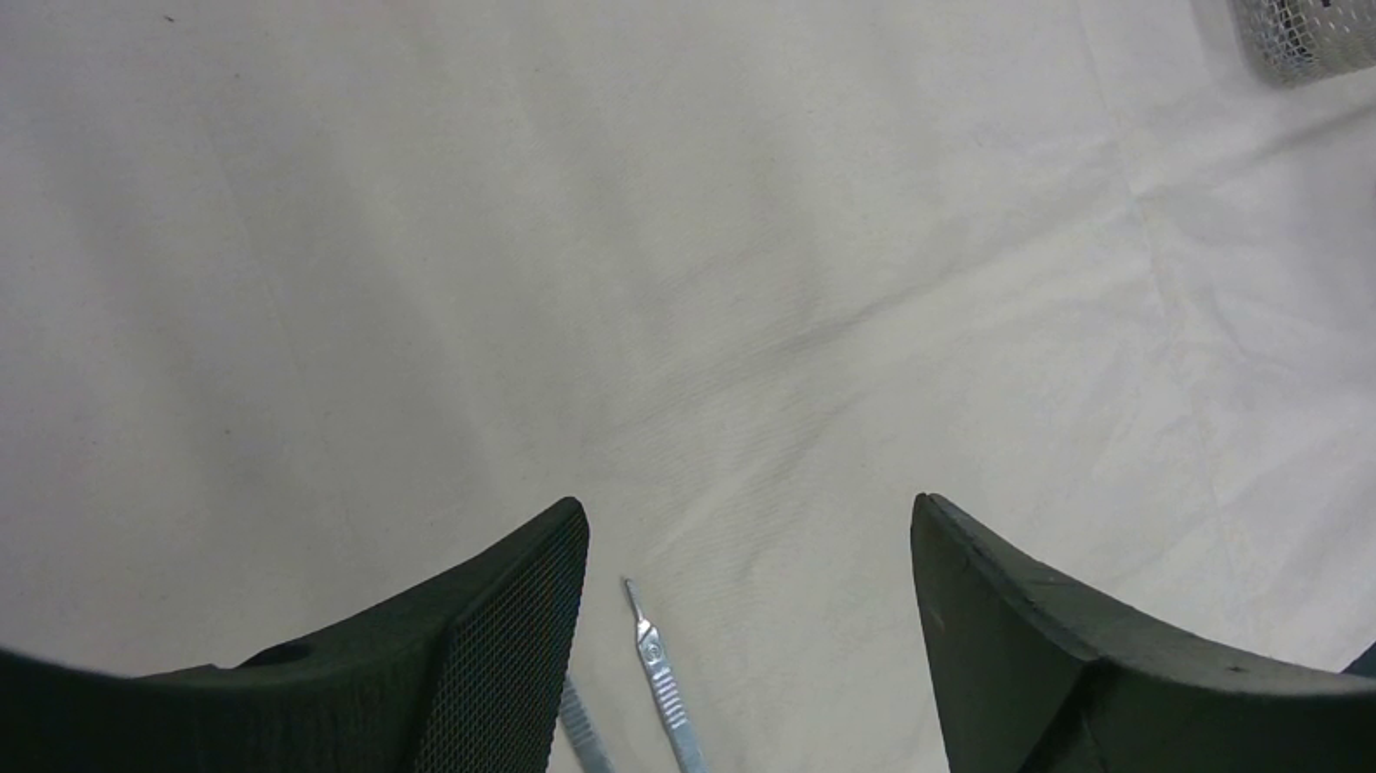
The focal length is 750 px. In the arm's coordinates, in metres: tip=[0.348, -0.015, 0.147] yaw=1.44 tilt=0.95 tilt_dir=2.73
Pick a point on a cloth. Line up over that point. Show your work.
Cloth: at (728, 268)
Where the gripper would land: (619, 482)
Offset right in the image: about 0.040 m
Offset up in the image: about 0.079 m
Image right, in the arm's axes = (cos(yaw), sin(yaw)) = (cos(1.44), sin(1.44)) = (0.130, 0.991)
Image up, in the arm's axes = (-sin(yaw), cos(yaw)) = (-0.991, 0.130)
Move = offset right * image right + offset up * image up = 0.040 * (0.130, 0.991) + 0.079 * (-0.991, 0.130) = (-0.073, 0.050) m
New position = tip + move = (0.348, -0.015) + (-0.073, 0.050) = (0.275, 0.035) m
Length of the move = sqrt((-0.073)^2 + 0.050^2) = 0.088 m
Lined up to begin with (within 0.02 m)? 0.088 >= 0.02, so no
